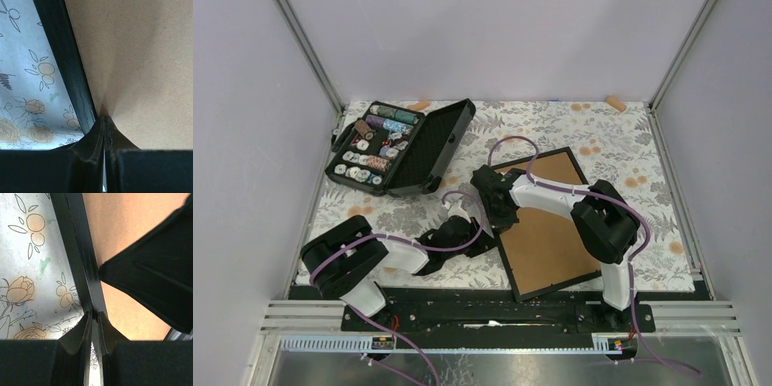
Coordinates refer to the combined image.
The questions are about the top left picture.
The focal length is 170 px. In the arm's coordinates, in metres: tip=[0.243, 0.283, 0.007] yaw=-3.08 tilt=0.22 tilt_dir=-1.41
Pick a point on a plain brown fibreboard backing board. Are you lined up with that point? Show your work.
Plain brown fibreboard backing board: pixel (183, 80)
Spot straight below the gripper: (104, 117)
Error right in the picture ≈ 0.057 m
Error up in the picture ≈ 0.038 m
Picture right, in the arm's axes = (cos(yaw), sin(yaw)) = (cos(-3.08), sin(-3.08)) = (-0.998, -0.062)
Picture up, in the arm's axes = (-sin(yaw), cos(yaw)) = (0.062, -0.998)
Move = error right * picture right + error up * picture up = 0.057 * (-0.998, -0.062) + 0.038 * (0.062, -0.998) = (-0.055, -0.041) m
Goal = tip + move = (0.243, 0.283) + (-0.055, -0.041) = (0.188, 0.242) m
Length of the move = sqrt((-0.055)^2 + (-0.041)^2) = 0.069 m
Lined up (within 0.02 m)? 0.069 >= 0.02, so no
